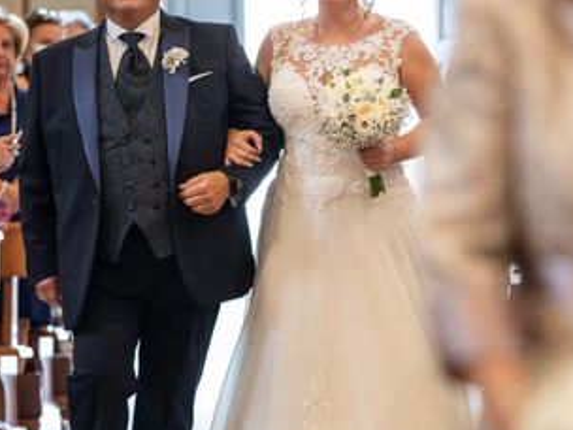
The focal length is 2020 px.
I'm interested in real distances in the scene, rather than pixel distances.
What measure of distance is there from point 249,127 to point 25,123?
0.71 m

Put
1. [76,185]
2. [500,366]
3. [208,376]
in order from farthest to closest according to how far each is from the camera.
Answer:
1. [208,376]
2. [76,185]
3. [500,366]

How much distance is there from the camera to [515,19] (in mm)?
2450

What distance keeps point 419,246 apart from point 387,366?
409 mm

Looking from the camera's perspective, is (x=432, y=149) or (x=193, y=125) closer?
(x=432, y=149)

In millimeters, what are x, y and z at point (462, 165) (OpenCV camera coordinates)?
(216, -61, 2466)

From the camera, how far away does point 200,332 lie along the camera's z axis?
250 inches

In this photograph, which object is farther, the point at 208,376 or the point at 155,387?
the point at 208,376

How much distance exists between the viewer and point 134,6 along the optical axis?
6.30 metres

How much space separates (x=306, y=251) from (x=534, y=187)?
4.10m

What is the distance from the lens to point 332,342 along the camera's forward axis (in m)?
6.42

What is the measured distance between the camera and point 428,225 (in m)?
2.50

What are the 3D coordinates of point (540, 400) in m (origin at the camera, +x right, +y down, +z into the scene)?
(0.28, 0.20, 2.18)

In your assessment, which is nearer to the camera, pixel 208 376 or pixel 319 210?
pixel 319 210

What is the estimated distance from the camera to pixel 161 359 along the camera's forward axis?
6.35 m

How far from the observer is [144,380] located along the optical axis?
21.0 ft

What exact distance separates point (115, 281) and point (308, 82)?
918 millimetres

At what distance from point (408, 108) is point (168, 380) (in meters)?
1.17

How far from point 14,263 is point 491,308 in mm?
6847

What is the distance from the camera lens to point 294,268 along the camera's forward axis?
21.3 feet

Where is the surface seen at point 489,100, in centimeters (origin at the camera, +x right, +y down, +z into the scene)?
(25, -14, 246)

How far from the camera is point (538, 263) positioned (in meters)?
2.48

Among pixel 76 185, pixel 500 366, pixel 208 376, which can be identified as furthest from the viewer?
pixel 208 376
